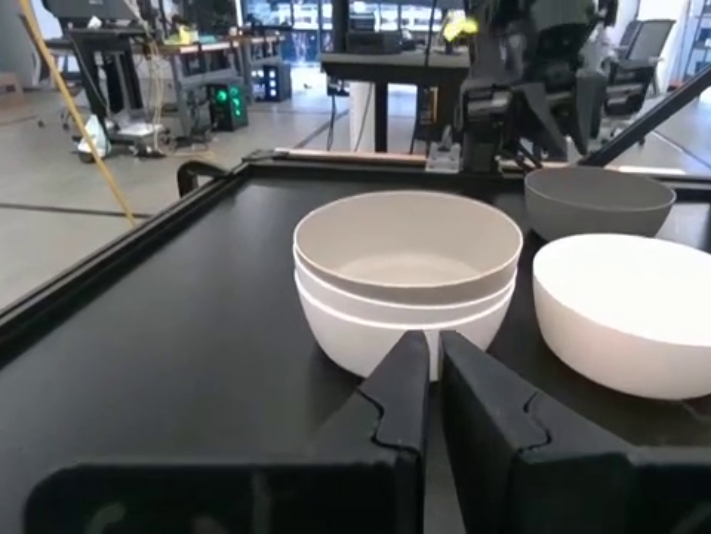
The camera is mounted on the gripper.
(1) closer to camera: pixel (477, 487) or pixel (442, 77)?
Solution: Pixel (477, 487) and pixel (442, 77) differ in depth, and the closer of them is pixel (477, 487).
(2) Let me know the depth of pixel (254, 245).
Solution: Along the camera's viewing axis, pixel (254, 245) is 531 millimetres out.
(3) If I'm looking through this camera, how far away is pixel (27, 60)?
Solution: Measured from the camera, pixel (27, 60) is 5491 millimetres away.
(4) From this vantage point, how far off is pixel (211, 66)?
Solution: Pixel (211, 66) lies at roughly 4935 millimetres from the camera.
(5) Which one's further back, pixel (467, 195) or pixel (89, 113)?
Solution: Of the pair pixel (467, 195) and pixel (89, 113), the one farther out is pixel (89, 113).
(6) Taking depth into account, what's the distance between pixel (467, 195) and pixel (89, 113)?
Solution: Pixel (467, 195) and pixel (89, 113) are 4602 millimetres apart.
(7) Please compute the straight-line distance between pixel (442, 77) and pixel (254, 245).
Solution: Straight-line distance, pixel (442, 77) to pixel (254, 245): 823 millimetres.
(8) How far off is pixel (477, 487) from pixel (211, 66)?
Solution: Measured point to point, pixel (211, 66) and pixel (477, 487) are 5478 millimetres apart.
